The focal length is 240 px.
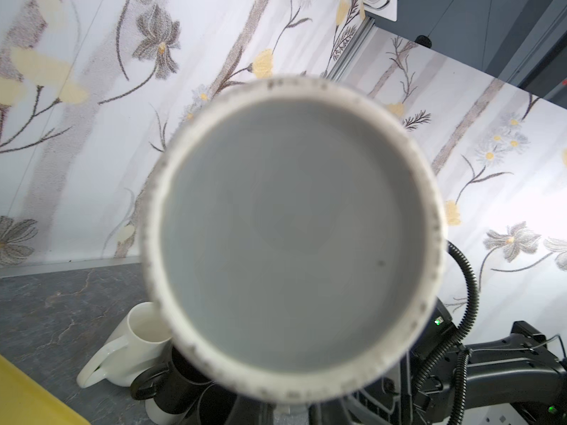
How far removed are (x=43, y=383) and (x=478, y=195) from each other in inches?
38.20

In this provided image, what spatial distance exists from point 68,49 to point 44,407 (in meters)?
0.450

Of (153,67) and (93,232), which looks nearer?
(153,67)

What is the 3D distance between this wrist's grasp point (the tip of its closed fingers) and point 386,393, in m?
0.122

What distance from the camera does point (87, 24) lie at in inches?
13.83

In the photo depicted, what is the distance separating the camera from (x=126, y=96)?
0.439 metres

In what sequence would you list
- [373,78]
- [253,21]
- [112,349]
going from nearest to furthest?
[112,349], [253,21], [373,78]

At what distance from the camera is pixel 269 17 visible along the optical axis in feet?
1.813

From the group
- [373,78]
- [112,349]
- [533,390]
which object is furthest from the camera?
[373,78]

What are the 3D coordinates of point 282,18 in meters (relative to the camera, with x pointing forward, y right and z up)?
(0.579, -0.001, 0.445)

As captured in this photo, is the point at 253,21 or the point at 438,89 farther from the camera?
the point at 438,89

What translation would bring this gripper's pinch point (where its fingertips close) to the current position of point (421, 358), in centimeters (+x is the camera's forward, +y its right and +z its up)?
(13.9, 13.6, -8.7)

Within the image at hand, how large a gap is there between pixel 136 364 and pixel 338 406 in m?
0.419

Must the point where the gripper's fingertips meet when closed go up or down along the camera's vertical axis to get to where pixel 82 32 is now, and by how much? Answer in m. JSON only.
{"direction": "up", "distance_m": 0.294}

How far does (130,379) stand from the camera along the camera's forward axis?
0.375 metres

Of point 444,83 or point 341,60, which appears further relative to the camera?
point 341,60

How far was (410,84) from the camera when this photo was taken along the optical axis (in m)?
0.744

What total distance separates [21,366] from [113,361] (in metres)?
0.105

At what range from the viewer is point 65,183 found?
44.5 centimetres

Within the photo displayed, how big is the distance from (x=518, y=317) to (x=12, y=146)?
1.100 metres

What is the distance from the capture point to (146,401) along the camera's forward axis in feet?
0.217

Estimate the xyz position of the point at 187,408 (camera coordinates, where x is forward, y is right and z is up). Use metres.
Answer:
(0.354, -0.140, -0.267)

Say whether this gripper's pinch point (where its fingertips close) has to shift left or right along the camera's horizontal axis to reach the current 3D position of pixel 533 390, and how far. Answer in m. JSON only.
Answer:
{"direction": "right", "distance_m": 0.284}

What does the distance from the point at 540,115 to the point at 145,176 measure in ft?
3.374

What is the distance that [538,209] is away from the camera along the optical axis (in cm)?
60.0

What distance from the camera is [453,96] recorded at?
0.695 metres

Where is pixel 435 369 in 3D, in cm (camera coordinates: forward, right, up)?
(24.6, 16.2, -15.5)
